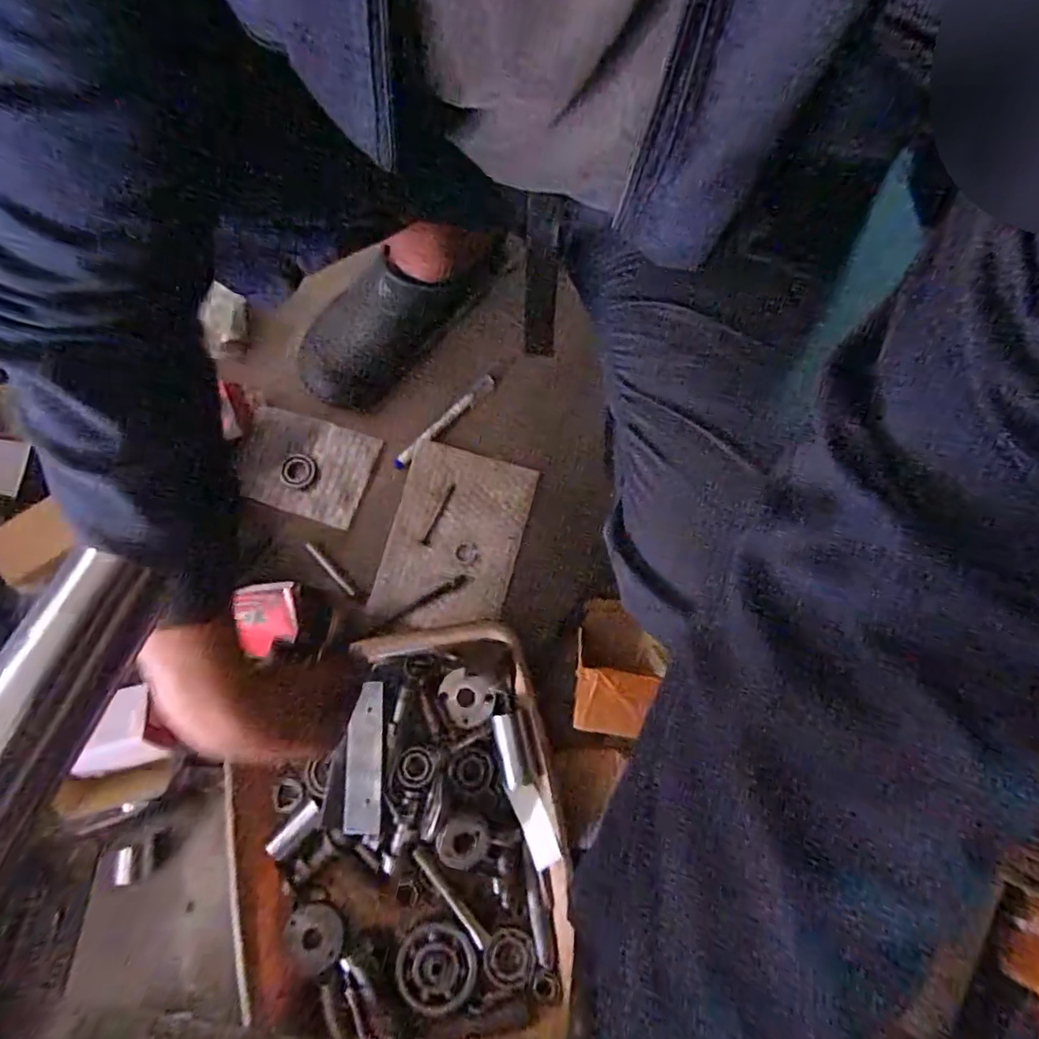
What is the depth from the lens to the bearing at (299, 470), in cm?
60.0
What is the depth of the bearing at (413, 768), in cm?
52.1
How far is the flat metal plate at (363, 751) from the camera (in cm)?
50.7
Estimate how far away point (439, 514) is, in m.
0.588
